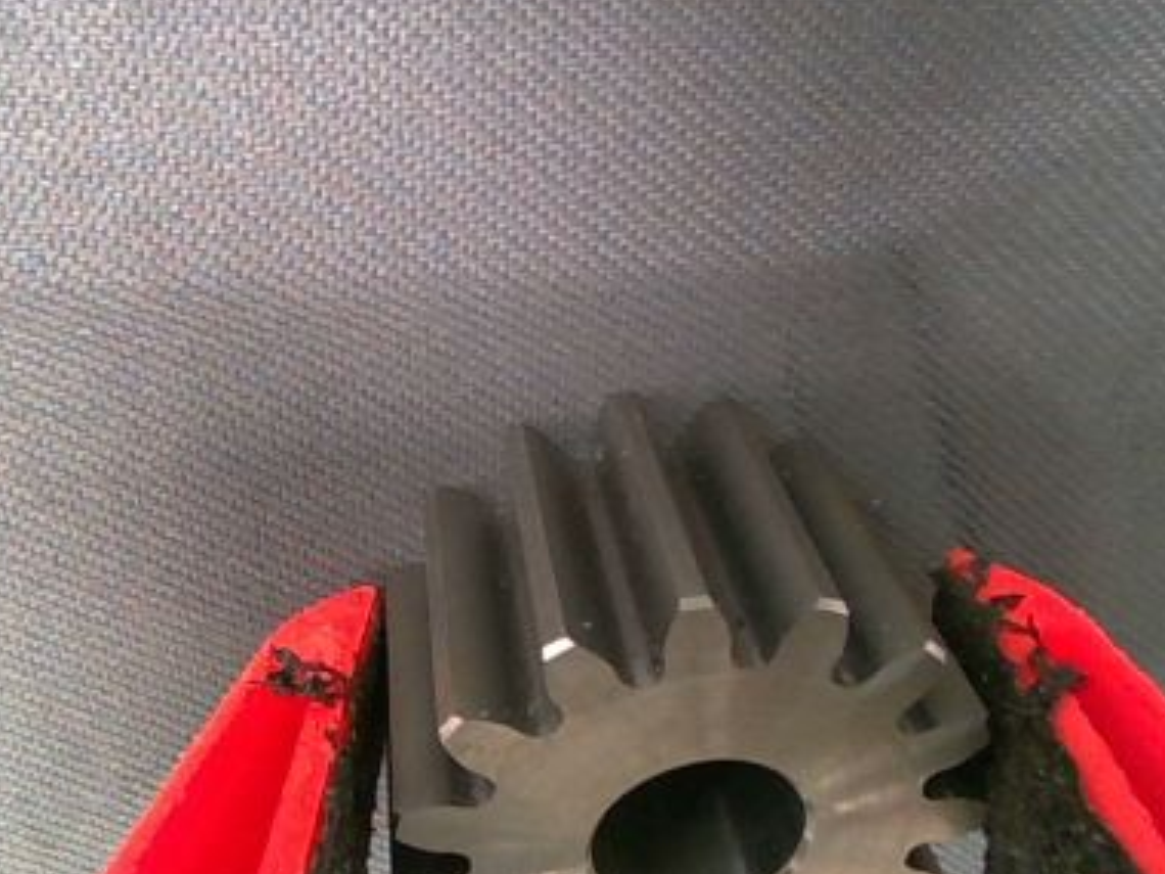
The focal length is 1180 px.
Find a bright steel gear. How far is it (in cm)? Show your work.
Pixel: (682, 703)
Edge pixels: (393, 721), (978, 708)
Apparent size = √((978 − 393)² + (721 − 708)²) = 585 px
Real size ≈ 3.9 cm
Distance from the camera = focal length × real size / apparent size = 1180 × 3.9 / 585 = 7.9 cm
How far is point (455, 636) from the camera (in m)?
0.077
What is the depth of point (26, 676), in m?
0.099
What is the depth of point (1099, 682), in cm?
7.4
